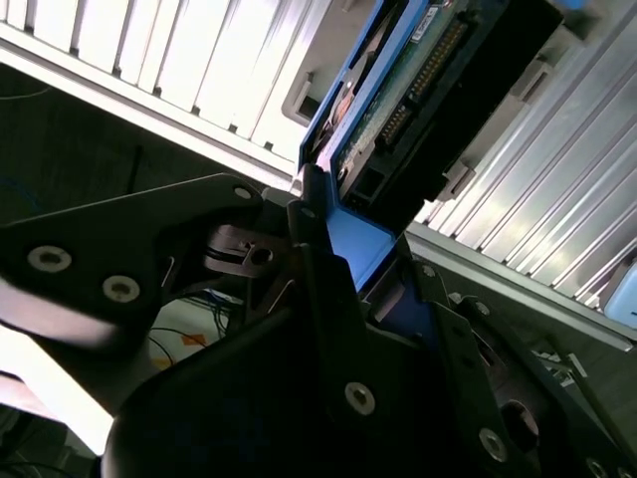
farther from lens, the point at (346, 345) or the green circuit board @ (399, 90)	The green circuit board @ (399, 90).
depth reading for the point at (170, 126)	400 mm.
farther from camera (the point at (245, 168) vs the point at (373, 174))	The point at (245, 168).
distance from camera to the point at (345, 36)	350 mm.
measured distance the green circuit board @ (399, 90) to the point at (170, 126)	337 mm.
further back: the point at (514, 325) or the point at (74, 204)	The point at (514, 325).
